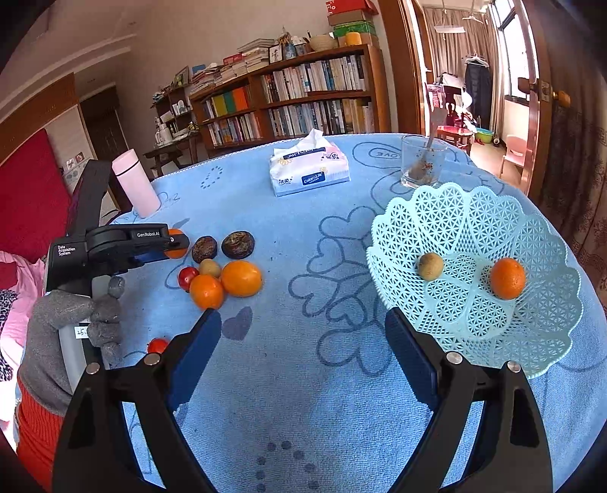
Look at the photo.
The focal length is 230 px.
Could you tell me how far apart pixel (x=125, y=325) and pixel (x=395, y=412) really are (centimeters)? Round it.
Pixel (x=125, y=325) and pixel (x=395, y=412) sit about 31 centimeters from each other.
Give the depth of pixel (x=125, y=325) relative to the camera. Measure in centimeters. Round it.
Along the camera's viewing axis, pixel (x=125, y=325) is 22 centimeters out.
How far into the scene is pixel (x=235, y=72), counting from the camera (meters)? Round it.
Looking through the camera, pixel (x=235, y=72) is about 1.23 meters away.
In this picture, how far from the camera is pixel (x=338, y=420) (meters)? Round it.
From the lens, pixel (x=338, y=420) is about 0.13 meters away.
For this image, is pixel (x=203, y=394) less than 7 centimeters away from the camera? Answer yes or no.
no
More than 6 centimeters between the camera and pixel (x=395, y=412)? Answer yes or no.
yes
